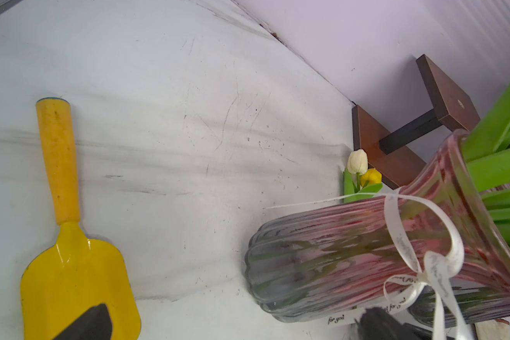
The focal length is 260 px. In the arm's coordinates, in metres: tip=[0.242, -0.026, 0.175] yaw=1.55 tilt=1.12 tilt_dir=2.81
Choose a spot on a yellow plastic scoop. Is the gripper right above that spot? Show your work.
Yellow plastic scoop: pixel (75, 278)
Going straight down, the gripper lands at: (141, 334)
Gap right in the image ≈ -0.052 m
Gap up in the image ≈ 0.035 m
Image right, in the arm's axes = (cos(yaw), sin(yaw)) = (cos(1.55), sin(1.55)) = (0.021, 1.000)
Image up, in the arm's axes = (-sin(yaw), cos(yaw)) = (-1.000, 0.021)
Move = gap right × image right + gap up × image up = -0.052 × (0.021, 1.000) + 0.035 × (-1.000, 0.021) = (-0.036, -0.051) m
Goal = tip + move = (0.242, -0.026) + (-0.036, -0.051) = (0.206, -0.077) m
Length of the move = √((-0.036)² + (-0.051)²) = 0.062 m
Lined up (within 0.02 m)? 0.062 ≥ 0.02, so no
